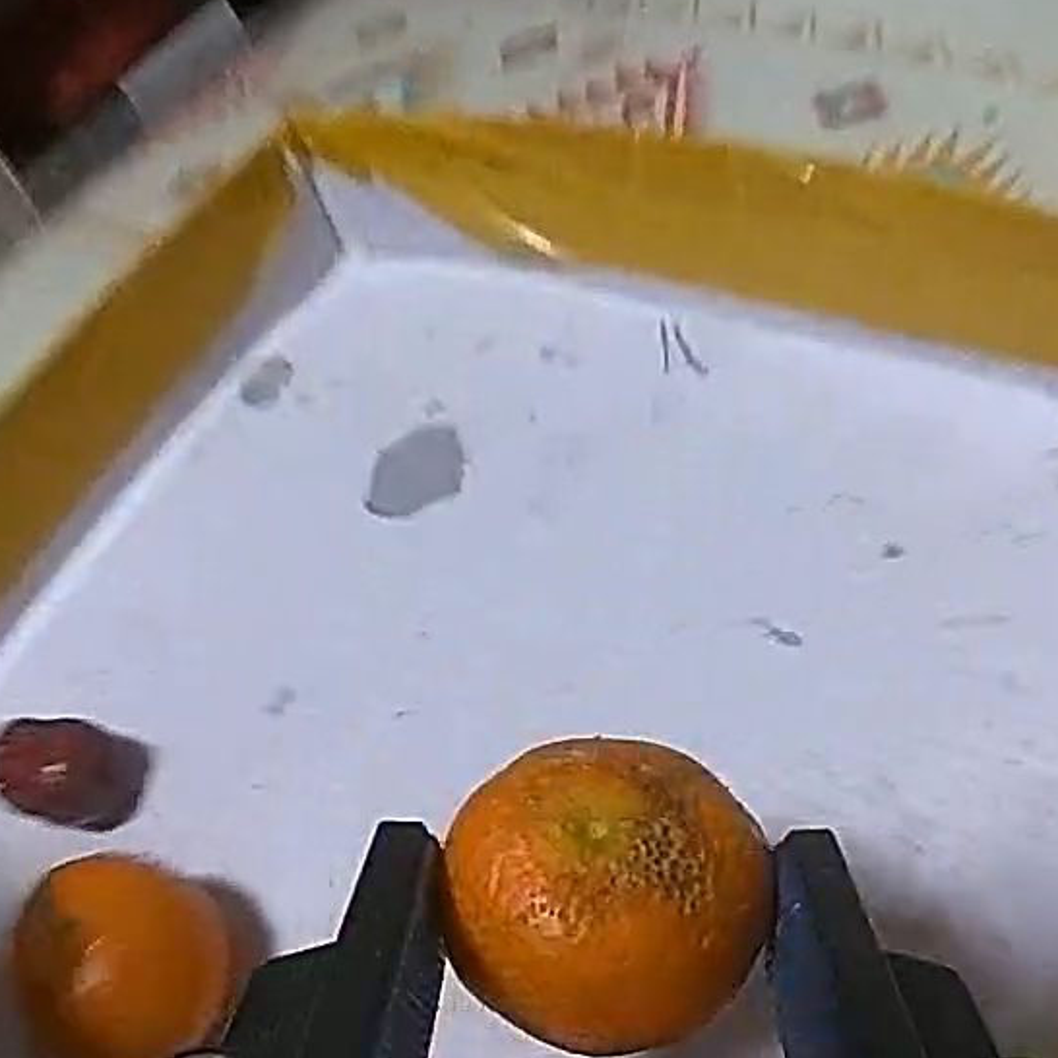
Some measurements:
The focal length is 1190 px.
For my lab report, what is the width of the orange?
3.2 centimeters.
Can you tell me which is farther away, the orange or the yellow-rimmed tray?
The yellow-rimmed tray.
